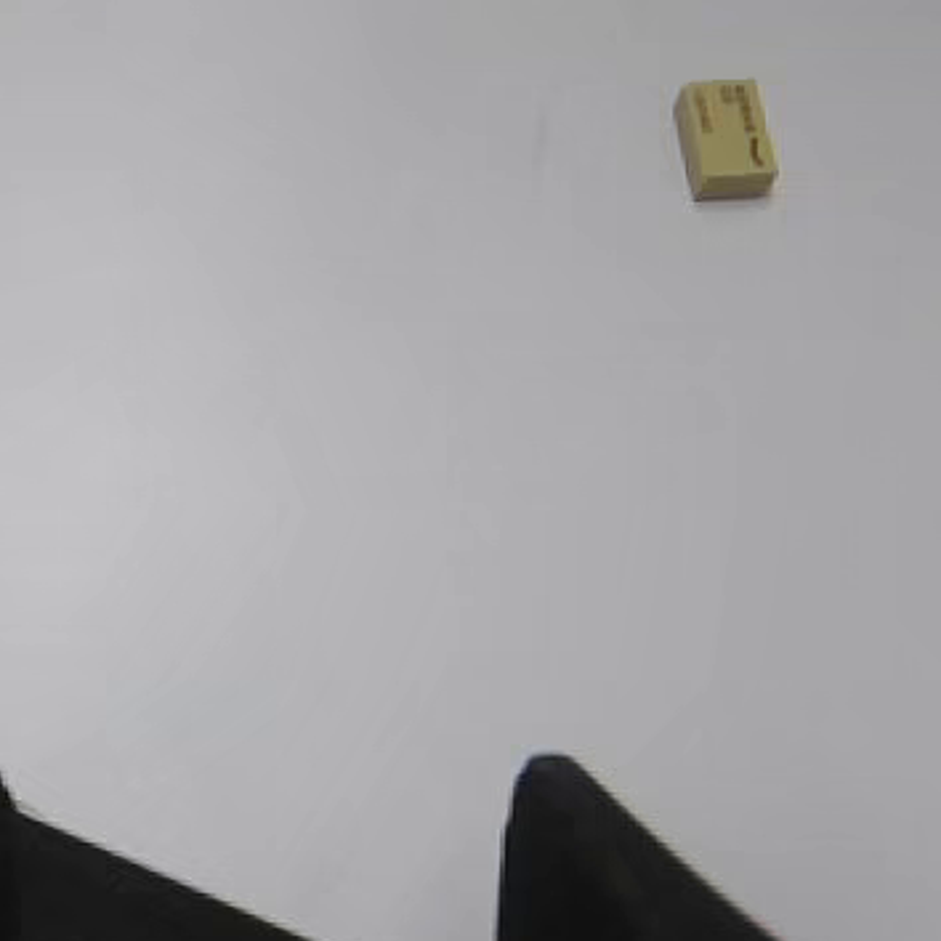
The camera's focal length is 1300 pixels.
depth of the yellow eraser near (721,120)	14.4 inches
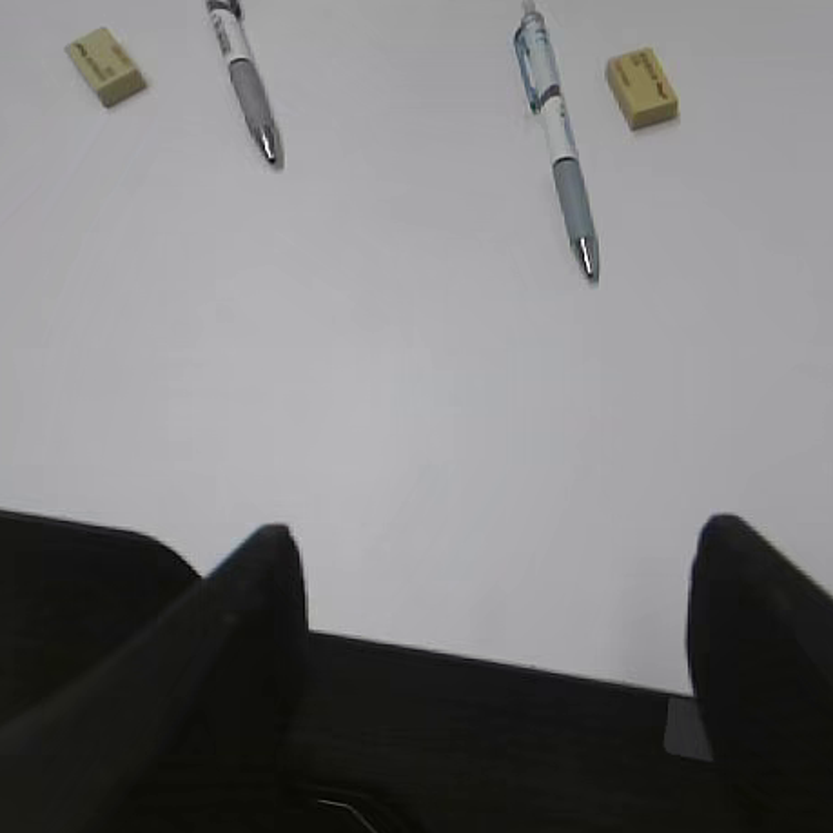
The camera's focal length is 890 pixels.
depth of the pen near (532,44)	15.6 inches
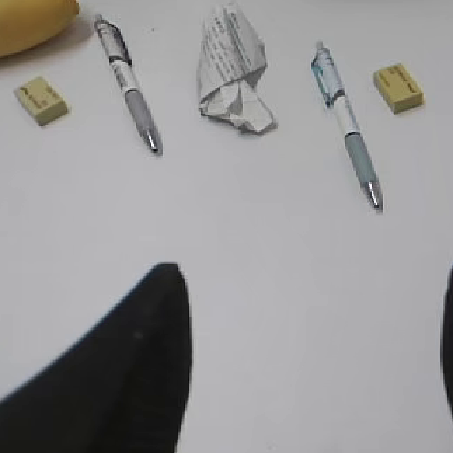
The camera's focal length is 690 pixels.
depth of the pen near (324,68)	18.4 inches
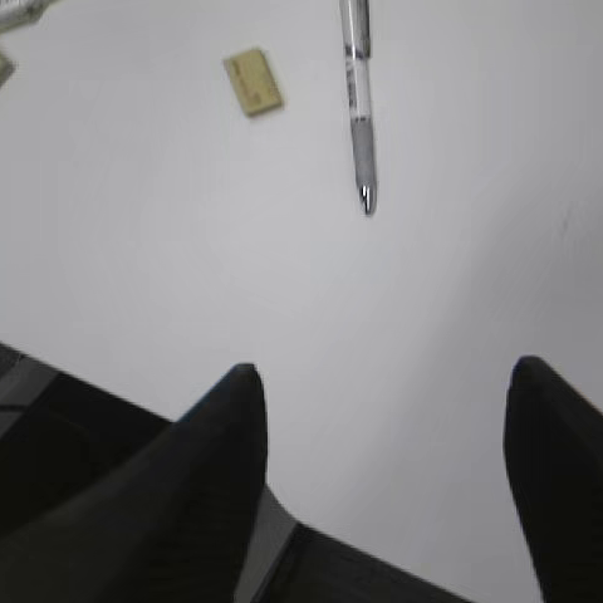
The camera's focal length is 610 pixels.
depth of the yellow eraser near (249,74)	12.9 inches
